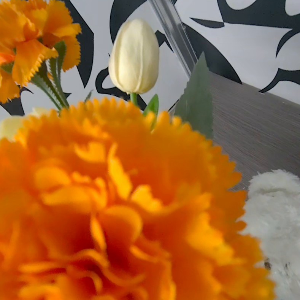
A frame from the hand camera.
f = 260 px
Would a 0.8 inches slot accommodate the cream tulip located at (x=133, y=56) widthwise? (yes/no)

No

